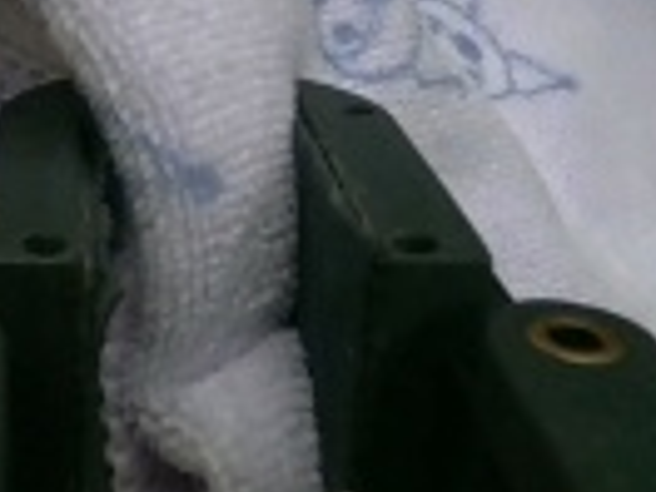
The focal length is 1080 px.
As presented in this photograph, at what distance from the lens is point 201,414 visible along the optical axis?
0.094 metres

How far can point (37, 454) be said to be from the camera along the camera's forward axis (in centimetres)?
7.9

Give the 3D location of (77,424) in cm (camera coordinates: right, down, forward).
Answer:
(-1.9, 1.3, 8.0)

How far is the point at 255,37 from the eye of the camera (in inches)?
4.05

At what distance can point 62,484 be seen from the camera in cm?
8.1

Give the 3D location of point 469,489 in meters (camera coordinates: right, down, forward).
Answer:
(0.009, 0.017, 0.084)

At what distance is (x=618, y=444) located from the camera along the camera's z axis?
6.9 centimetres

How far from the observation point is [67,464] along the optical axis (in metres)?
0.080

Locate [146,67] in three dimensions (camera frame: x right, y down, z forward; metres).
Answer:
(-0.016, -0.015, 0.092)

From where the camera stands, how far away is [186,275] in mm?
94

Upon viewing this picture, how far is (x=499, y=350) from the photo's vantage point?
0.251ft

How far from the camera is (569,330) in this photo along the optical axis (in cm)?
8.0
